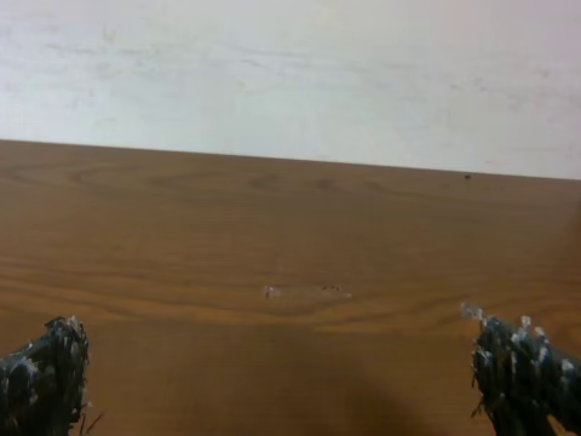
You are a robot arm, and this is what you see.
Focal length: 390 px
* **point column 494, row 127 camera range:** 61.0 centimeters
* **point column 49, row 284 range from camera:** 33.4 centimeters
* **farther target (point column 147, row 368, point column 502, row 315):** point column 502, row 315
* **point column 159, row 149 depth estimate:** 59.8 centimeters
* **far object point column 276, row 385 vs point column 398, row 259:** point column 398, row 259
